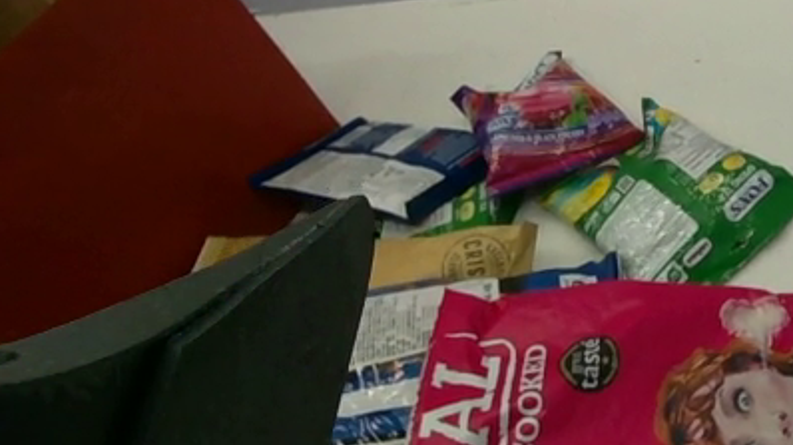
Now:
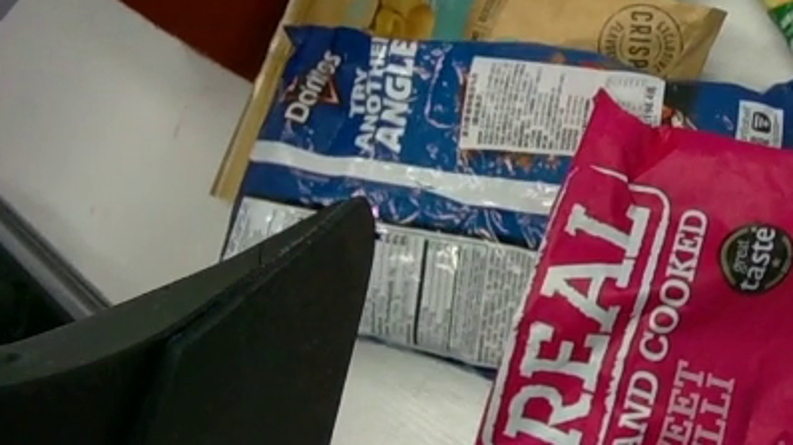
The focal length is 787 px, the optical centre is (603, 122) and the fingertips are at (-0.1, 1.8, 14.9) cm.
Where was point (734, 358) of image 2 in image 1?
out of view
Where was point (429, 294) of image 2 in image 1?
out of view
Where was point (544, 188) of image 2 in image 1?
[410, 382]
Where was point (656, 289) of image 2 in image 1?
[514, 404]
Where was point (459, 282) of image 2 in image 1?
out of view
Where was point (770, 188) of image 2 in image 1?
[589, 311]
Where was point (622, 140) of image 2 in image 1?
[468, 311]
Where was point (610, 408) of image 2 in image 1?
out of view
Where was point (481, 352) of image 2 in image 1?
out of view
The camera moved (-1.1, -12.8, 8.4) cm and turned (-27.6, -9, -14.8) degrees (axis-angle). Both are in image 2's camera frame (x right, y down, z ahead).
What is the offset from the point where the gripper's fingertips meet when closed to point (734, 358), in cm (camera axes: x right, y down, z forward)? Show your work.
Same point in image 1: out of view, so can't triangulate
Estimated depth ≈ 32.0 cm
Right of the camera = (x − centre x) × depth / focal length = (734 − 603) × 32.0 / 787 = 5.3 cm
Down from the camera = (y − centre y) × depth / focal length = (358 − 122) × 32.0 / 787 = 9.6 cm
From the fingertips = (right, down, depth) − fingertips = (5.3, 9.6, 32.0) − (-0.1, 1.8, 14.9) = (5.4, 7.8, 17.1) cm
Between the fingers? no
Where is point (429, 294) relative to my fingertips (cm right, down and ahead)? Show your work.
Same point in image 1: out of view, so can't triangulate
Estimated depth ≈ 37.6 cm
Right of the camera = (x − centre x) × depth / focal length = (429 − 603) × 37.6 / 787 = -8.3 cm
Down from the camera = (y − centre y) × depth / focal length = (294 − 122) × 37.6 / 787 = 8.2 cm
From the fingertips = (right, down, depth) − fingertips = (-8.3, 8.2, 37.6) − (-0.1, 1.8, 14.9) = (-8.2, 6.4, 22.7) cm
Between the fingers? no
